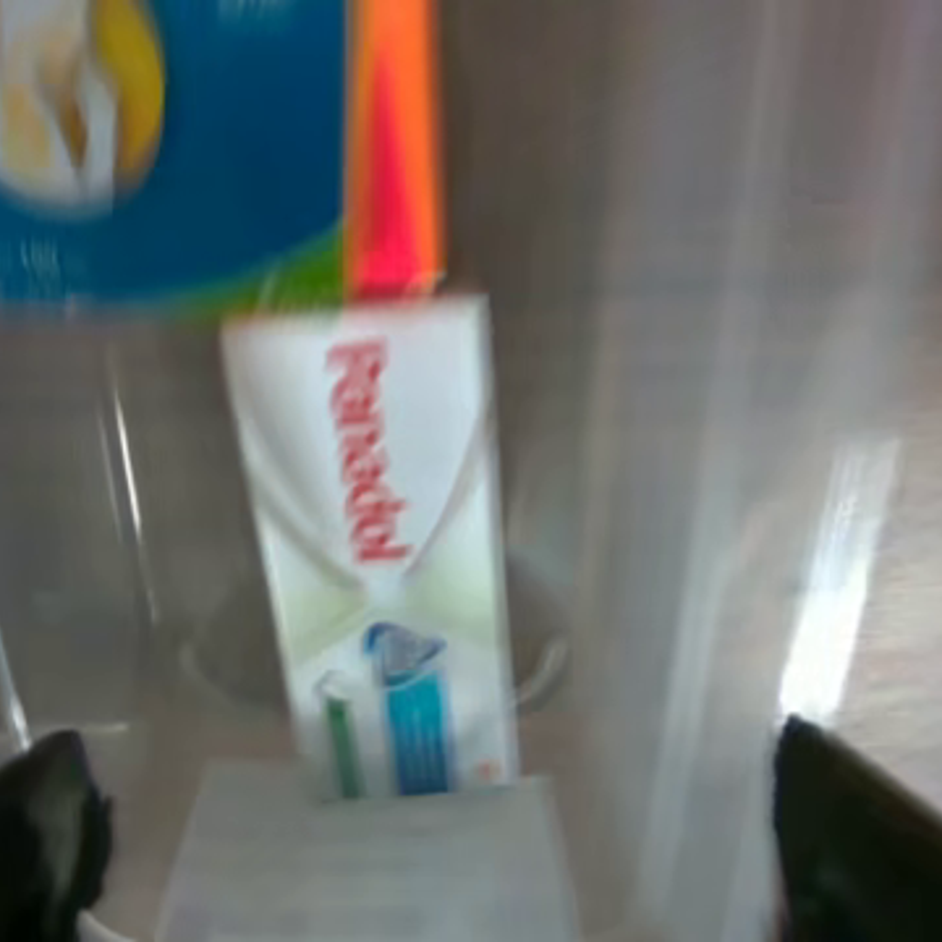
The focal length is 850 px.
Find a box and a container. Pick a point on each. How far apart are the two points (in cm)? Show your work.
Box: at (362, 401), depth: about 17.1 cm
Container: at (699, 145), depth: about 17.9 cm
Difference in the image plane: about 9.0 cm
Depth difference = 17.9 - 17.1 = 0.8 cm
Total distance = sqrt(difference in the image plane^2 + depth difference^2) = sqrt(9.0^2 + 0.8^2) = 9.0 cm
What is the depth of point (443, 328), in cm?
16.6
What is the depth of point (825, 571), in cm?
21.7
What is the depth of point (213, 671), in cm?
22.9
